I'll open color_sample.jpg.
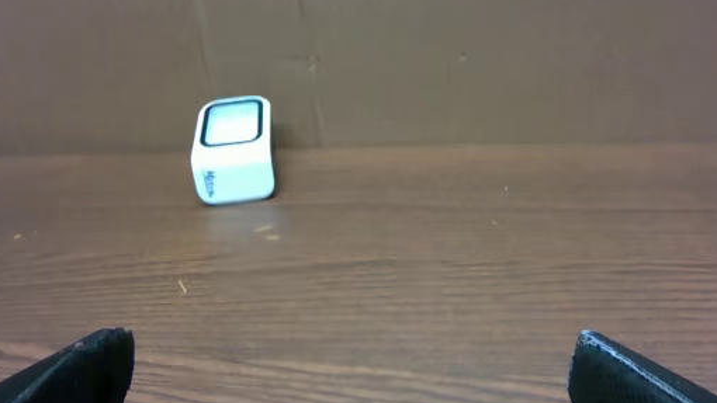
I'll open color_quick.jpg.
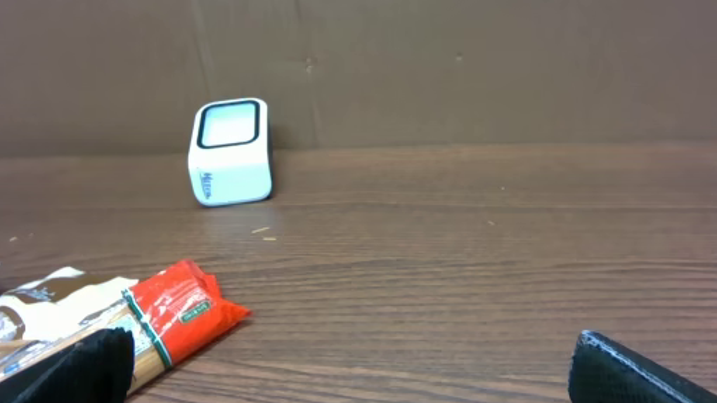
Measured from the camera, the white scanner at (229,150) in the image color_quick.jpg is 514 millimetres away.
